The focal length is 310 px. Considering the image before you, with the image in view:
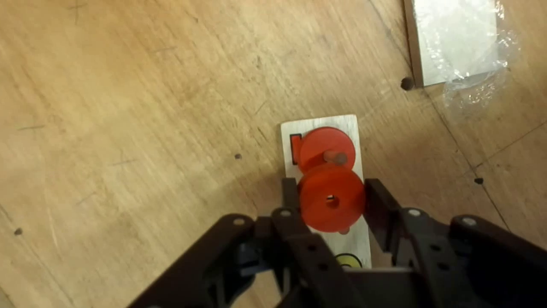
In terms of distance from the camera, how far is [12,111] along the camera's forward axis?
22.3 centimetres

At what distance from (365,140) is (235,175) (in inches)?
3.89

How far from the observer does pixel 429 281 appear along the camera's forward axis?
0.081m

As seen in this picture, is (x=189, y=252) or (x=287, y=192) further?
(x=287, y=192)

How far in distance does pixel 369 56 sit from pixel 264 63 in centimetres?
7.6

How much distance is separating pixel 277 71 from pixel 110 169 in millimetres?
141

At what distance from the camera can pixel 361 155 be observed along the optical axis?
0.756ft

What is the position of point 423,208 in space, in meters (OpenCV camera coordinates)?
(0.111, 0.039, 0.234)

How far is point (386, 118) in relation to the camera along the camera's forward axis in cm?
22.9

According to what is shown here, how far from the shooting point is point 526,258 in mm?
98

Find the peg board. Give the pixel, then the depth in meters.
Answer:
[353, 241], 0.233 meters

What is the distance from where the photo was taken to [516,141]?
232 mm

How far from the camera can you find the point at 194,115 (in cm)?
22.6

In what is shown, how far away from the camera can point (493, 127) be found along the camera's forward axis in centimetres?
23.1

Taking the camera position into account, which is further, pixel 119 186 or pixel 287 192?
pixel 119 186

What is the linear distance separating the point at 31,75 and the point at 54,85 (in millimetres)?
17

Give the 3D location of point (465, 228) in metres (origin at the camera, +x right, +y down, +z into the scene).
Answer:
(0.069, 0.026, 0.114)

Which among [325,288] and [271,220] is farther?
[271,220]
